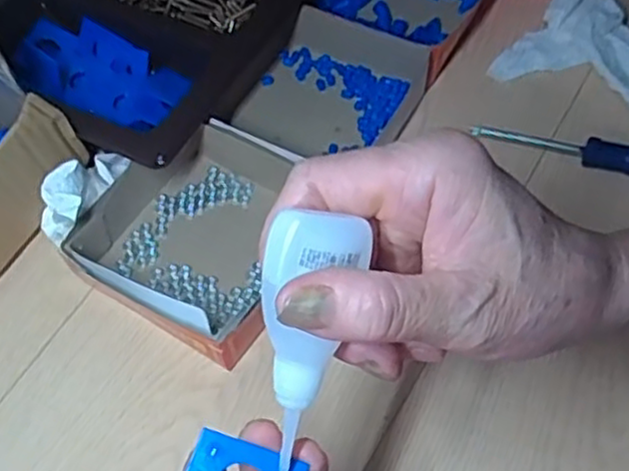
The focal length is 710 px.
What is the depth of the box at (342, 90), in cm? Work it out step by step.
Edges: (266, 72), (406, 122)
Real span ≈ 9.9 cm
Span in the image = √((406 − 266)² + (122 − 72)²) = 149 px
Distance = focal length × real span / span in the image = 710 × 9.9 / 149 = 47.2 cm
